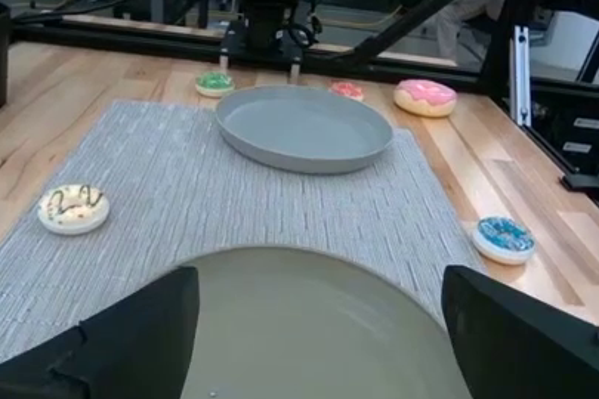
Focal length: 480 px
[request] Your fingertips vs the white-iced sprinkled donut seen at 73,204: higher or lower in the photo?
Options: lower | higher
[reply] lower
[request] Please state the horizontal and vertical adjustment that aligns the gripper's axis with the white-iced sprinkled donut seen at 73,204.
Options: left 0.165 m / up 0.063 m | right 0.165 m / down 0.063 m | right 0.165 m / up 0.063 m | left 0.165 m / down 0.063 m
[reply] left 0.165 m / down 0.063 m
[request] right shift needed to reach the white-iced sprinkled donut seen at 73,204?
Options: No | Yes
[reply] No
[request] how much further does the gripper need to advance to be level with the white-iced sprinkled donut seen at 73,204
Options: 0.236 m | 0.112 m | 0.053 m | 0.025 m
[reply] 0.236 m
